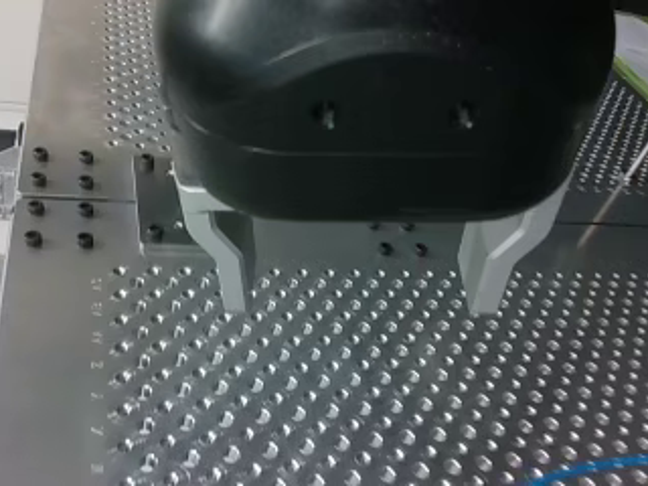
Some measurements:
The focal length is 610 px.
Query: How far into the scene is the point at (177, 262), counting from the camera, in centimeters?
Result: Approximately 40.0 centimeters.
Query: Depth of the point at (379, 300) from the viewer, in centimeters?
Result: Approximately 42.5 centimeters.
Query: Quick sanity check: the point at (19, 325) more than 20 centimeters out from the camera? Reply YES or NO.
Result: YES.
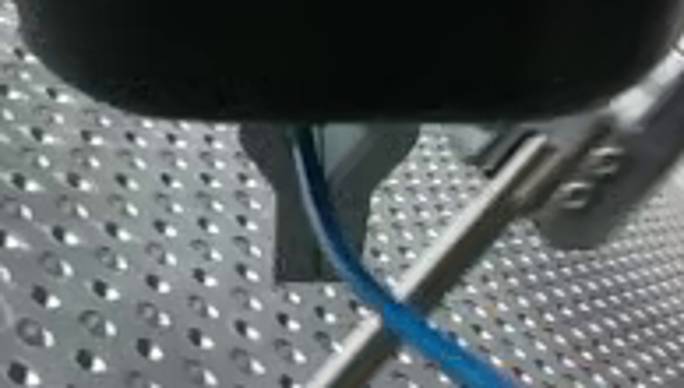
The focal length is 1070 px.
Query: How far into the scene is the metal clip at pixel (590, 178), counting from the camera, in centimeters?
Result: Approximately 16.8 centimeters.
Query: Depth of the point at (541, 280) from the viewer, in centimeters?
Result: Approximately 46.6 centimeters.
Query: Quick sanity check: the point at (527, 372) more than 30 centimeters out from the camera? Reply YES or NO.
Result: YES.
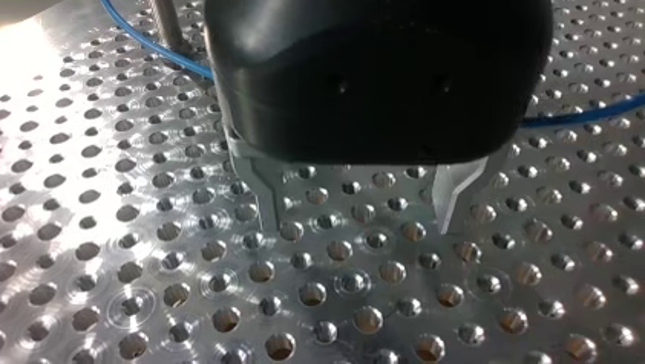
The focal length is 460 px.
Query: How far into the scene is the post at pixel (166, 22), counting from the camera, in centimeters?
Result: Approximately 24.4 centimeters.
Query: Depth of the point at (163, 256) from the viewer, in centimeters?
Result: Approximately 16.7 centimeters.
Query: Quick sanity check: the point at (54, 127) more than 10 centimeters out from the camera? Reply YES or NO.
Result: YES.
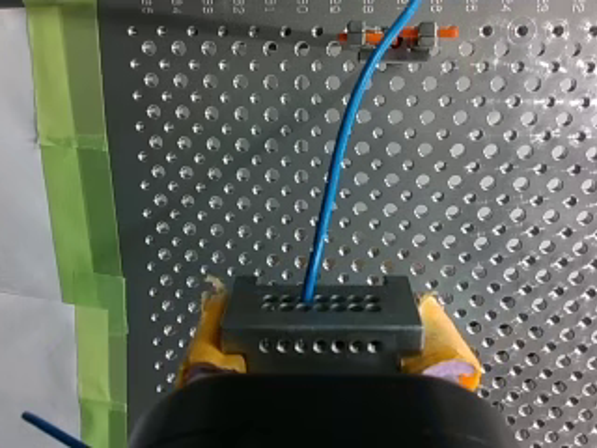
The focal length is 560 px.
Query: How far into the scene is the point at (267, 208), counting from the camera, in centimeters?
Result: Approximately 38.4 centimeters.
Query: Depth of the point at (49, 342) from the viewer, in centimeters?
Result: Approximately 44.5 centimeters.
Query: Quick sanity check: the point at (105, 137) more than 100 centimeters out from the camera? Reply YES or NO.
Result: NO.
